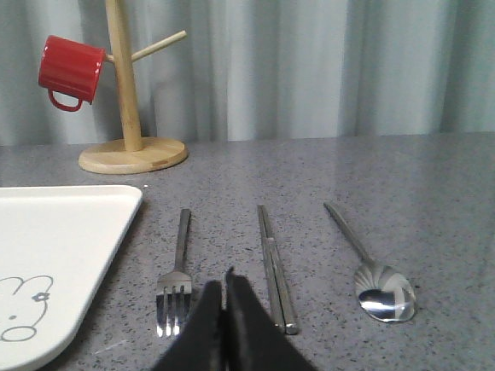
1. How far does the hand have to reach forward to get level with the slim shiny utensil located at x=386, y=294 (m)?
0.135 m.
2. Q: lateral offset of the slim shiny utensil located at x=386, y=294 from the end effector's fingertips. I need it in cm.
10.3 cm right.
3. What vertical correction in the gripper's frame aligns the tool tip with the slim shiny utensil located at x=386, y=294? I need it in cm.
8.5 cm down.
